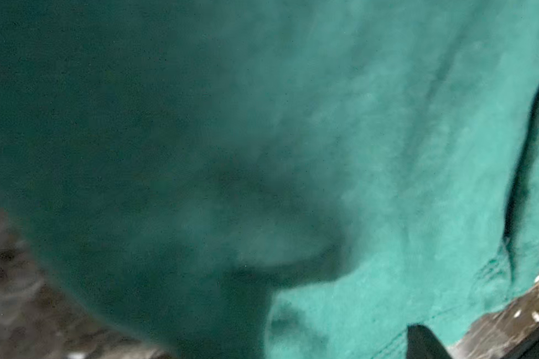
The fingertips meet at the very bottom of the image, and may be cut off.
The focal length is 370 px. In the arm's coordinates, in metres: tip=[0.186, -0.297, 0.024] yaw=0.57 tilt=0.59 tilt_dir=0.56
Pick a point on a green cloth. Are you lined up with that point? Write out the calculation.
Green cloth: pixel (275, 47)
Going straight down, the gripper lands at: (301, 328)
Offset right in the image ~ -0.003 m
Offset up in the image ~ 0.071 m
Image right, in the arm's axes = (cos(yaw), sin(yaw)) = (cos(0.57), sin(0.57)) = (0.842, 0.540)
Image up, in the arm's axes = (-sin(yaw), cos(yaw)) = (-0.540, 0.842)
Move = offset right * image right + offset up * image up = -0.003 * (0.842, 0.540) + 0.071 * (-0.540, 0.842) = (-0.041, 0.058) m
Target = tip + move = (0.186, -0.297) + (-0.041, 0.058) = (0.145, -0.239) m
Distance to move = sqrt((-0.041)**2 + 0.058**2) = 0.071 m
Lined up (within 0.02 m)? 0.071 >= 0.02, so no
